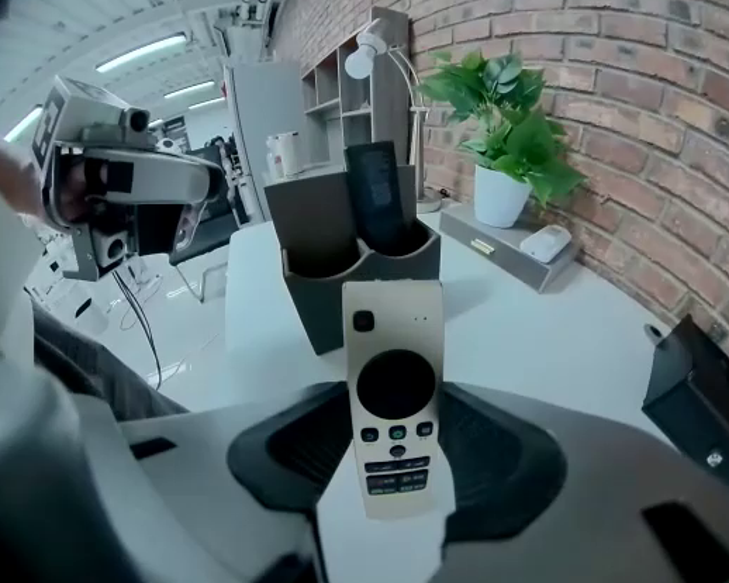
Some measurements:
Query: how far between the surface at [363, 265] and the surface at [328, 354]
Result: About 10.8 centimeters.
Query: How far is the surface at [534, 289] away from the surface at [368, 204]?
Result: About 28.1 centimeters.
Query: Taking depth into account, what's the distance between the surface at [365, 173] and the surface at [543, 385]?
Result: About 28.2 centimeters.
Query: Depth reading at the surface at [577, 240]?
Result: About 29.5 centimeters.
